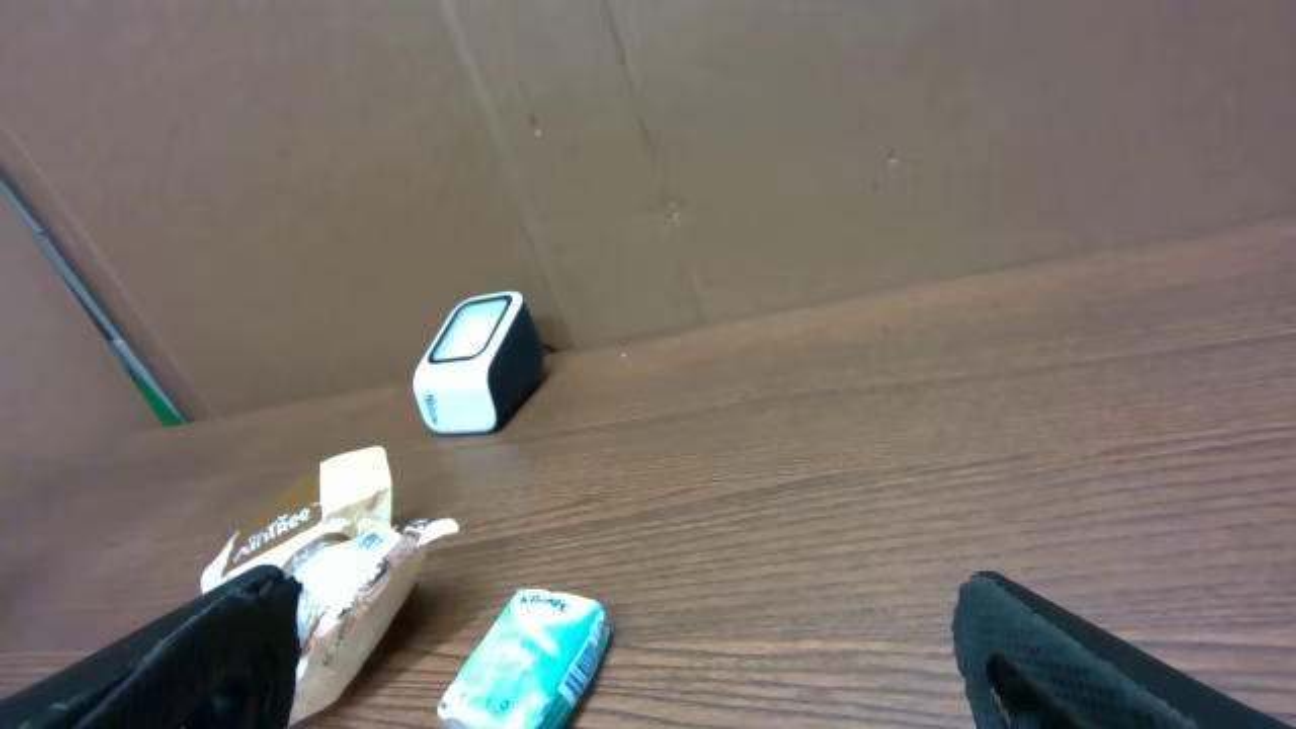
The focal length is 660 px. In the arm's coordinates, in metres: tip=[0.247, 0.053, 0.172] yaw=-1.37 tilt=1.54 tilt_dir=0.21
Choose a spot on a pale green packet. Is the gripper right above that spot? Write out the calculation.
Pale green packet: at (519, 685)
Where the gripper would land: below the image
Error right in the image ≈ -0.107 m
Error up in the image ≈ 0.127 m
Image right, in the arm's axes = (cos(yaw), sin(yaw)) = (cos(-1.37), sin(-1.37)) = (0.199, -0.980)
Image up, in the arm's axes = (-sin(yaw), cos(yaw)) = (0.980, 0.199)
Move = error right × image right + error up × image up = -0.107 × (0.199, -0.980) + 0.127 × (0.980, 0.199) = (0.103, 0.130) m
Goal = tip + move = (0.247, 0.053) + (0.103, 0.130) = (0.350, 0.183) m
Distance to move = √(0.103² + 0.130²) = 0.166 m
Lined up (within 0.02 m)? 0.166 ≥ 0.02, so no
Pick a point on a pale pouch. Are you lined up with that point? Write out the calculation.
Pale pouch: at (320, 535)
Where the gripper would land: below the image
Error right in the image ≈ -0.246 m
Error up in the image ≈ 0.240 m
Image right, in the arm's axes = (cos(yaw), sin(yaw)) = (cos(-1.37), sin(-1.37)) = (0.199, -0.980)
Image up, in the arm's axes = (-sin(yaw), cos(yaw)) = (0.980, 0.199)
Move = error right × image right + error up × image up = -0.246 × (0.199, -0.980) + 0.240 × (0.980, 0.199) = (0.186, 0.289) m
Goal = tip + move = (0.247, 0.053) + (0.186, 0.289) = (0.433, 0.342) m
Distance to move = √(0.186² + 0.289²) = 0.344 m
Lined up (within 0.02 m)? 0.344 ≥ 0.02, so no
